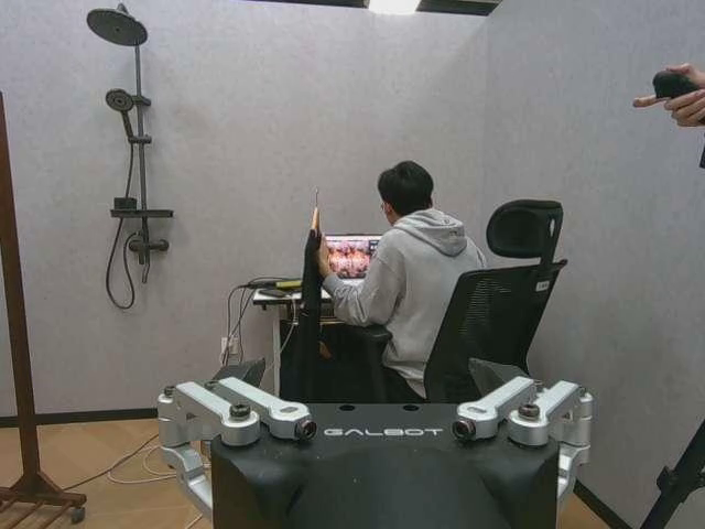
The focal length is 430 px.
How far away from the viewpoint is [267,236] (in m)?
2.32

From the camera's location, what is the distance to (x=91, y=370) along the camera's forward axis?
7.466 feet

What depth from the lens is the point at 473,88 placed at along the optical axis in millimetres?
2382

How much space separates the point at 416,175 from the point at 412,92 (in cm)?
109.4

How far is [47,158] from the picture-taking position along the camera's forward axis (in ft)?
7.00

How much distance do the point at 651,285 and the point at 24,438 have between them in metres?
2.20

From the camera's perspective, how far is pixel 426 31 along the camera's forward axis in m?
2.31

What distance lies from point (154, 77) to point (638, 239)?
7.357 feet

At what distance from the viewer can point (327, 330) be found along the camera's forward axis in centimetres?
187.7

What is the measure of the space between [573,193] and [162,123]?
1.95 metres

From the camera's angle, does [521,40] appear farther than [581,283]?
Yes

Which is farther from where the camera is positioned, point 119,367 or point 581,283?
point 119,367

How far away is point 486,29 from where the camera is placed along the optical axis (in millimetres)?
2354

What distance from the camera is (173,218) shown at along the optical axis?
224.7 centimetres

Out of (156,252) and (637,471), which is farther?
(156,252)

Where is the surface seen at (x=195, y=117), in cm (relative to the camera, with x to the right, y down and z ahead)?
(-78.3, -76.8, 220.7)

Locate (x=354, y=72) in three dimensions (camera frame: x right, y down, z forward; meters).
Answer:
(0.032, -1.035, 2.287)

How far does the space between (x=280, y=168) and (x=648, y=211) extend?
1645 millimetres

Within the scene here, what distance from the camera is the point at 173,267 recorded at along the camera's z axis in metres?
2.27

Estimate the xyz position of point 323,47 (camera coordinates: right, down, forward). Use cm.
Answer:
(-13.0, -114.8, 225.2)

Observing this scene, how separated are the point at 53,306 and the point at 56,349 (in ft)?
0.75
